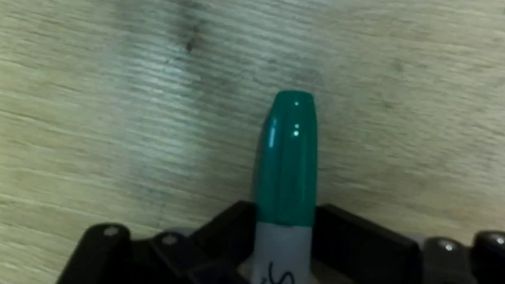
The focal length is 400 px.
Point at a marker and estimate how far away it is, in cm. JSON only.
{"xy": [288, 146], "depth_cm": 14.4}
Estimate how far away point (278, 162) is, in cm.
14.5
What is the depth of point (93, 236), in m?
0.12
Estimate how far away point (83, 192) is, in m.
0.17
